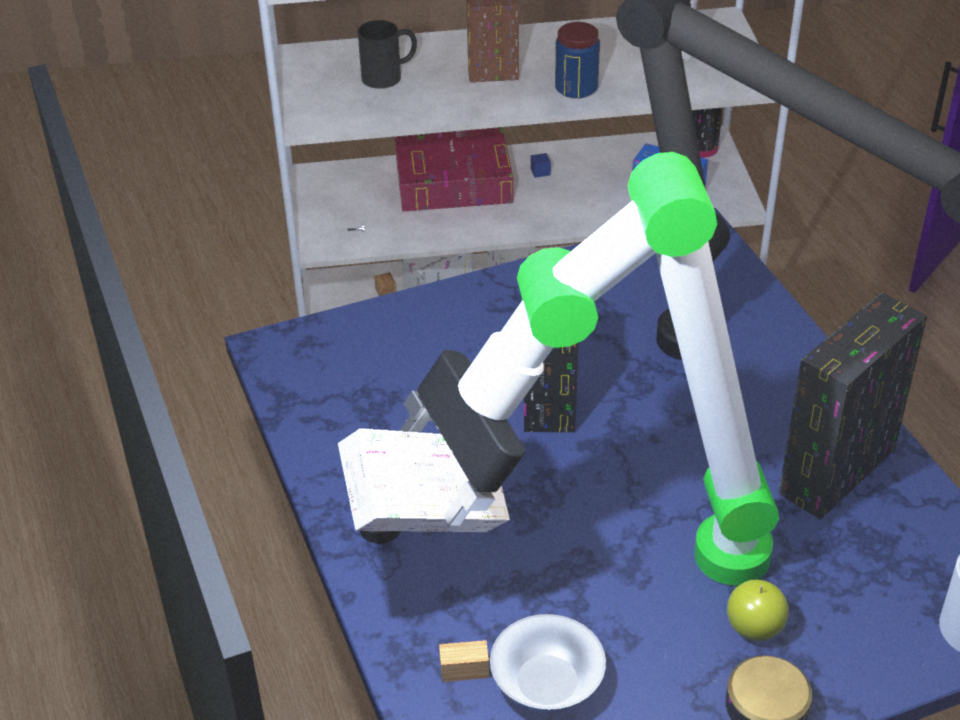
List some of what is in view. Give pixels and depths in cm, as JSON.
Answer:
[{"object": "box", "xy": [850, 404], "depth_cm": 163.3}, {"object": "can", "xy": [768, 690], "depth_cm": 152.9}]

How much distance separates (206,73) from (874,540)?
8.042ft

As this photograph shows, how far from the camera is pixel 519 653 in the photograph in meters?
1.598

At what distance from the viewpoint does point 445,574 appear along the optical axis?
5.555 feet

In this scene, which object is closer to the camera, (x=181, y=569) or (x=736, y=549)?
(x=181, y=569)

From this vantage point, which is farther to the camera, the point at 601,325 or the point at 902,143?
the point at 601,325

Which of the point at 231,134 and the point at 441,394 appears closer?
the point at 441,394

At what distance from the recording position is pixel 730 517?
5.252 ft

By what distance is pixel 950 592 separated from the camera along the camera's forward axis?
62.51 inches

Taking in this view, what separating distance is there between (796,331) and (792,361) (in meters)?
0.060

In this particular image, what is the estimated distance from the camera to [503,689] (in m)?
1.533

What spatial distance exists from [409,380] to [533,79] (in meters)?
0.907

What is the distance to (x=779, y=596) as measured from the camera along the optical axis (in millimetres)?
1594

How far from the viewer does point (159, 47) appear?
3729mm

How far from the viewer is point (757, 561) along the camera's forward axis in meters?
1.656

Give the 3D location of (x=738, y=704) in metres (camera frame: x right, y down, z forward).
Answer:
(0.260, 0.347, 1.519)

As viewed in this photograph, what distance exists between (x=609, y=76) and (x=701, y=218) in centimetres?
138.4

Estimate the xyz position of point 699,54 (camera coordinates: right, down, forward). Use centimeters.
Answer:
(24.5, -34.1, 168.3)
